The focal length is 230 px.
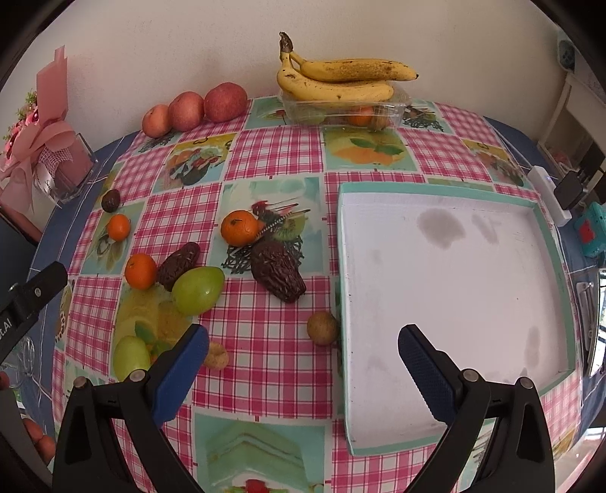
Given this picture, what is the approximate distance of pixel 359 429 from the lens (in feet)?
0.473

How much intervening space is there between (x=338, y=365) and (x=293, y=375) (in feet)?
0.122

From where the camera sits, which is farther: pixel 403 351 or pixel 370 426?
pixel 370 426

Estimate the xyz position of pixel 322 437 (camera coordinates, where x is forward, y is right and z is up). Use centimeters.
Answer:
(14.5, 1.7, -14.0)

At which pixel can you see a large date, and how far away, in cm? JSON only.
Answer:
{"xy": [278, 271], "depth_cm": 18.0}

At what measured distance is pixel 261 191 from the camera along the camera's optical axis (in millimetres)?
251

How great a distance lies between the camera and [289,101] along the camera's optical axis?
246mm

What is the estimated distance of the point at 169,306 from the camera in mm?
202

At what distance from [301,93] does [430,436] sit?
0.394 m

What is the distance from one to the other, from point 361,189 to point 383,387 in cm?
17.9

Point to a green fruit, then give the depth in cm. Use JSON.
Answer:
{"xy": [198, 289], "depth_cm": 17.5}

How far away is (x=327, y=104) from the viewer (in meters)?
0.242

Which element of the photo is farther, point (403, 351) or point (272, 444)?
point (272, 444)

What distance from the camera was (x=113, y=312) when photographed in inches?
7.98

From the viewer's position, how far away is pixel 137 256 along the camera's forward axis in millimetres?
198

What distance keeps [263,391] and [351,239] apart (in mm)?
157

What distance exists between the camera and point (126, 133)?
396 millimetres

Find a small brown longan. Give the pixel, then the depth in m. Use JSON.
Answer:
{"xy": [323, 328], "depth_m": 0.162}

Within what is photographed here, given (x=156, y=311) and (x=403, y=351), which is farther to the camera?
(x=156, y=311)

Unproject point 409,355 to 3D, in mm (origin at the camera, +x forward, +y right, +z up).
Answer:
(89, 48, -42)

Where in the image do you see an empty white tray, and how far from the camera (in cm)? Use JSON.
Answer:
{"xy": [455, 288], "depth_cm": 18.4}
